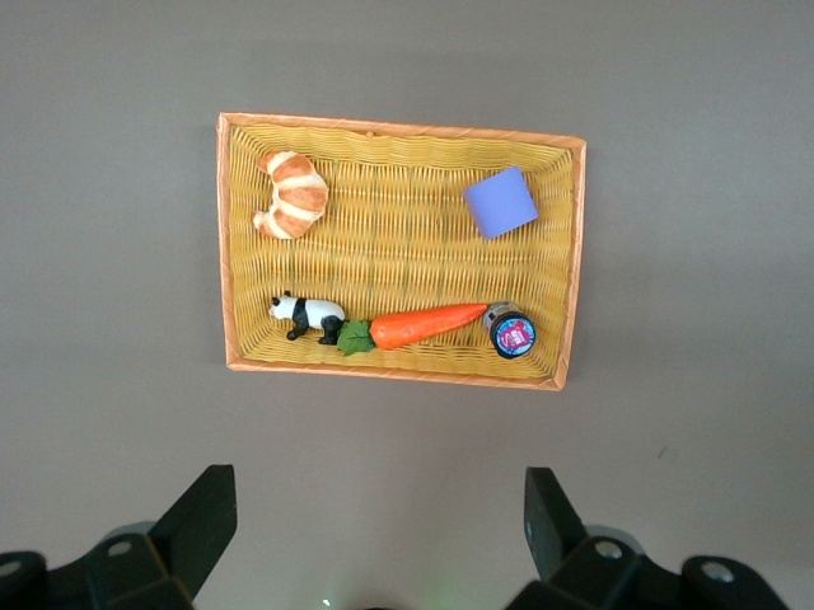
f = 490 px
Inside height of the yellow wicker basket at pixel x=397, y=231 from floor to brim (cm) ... 6.3
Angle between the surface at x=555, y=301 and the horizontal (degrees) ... 69
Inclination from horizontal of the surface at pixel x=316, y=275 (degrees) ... 0
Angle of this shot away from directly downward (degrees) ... 10
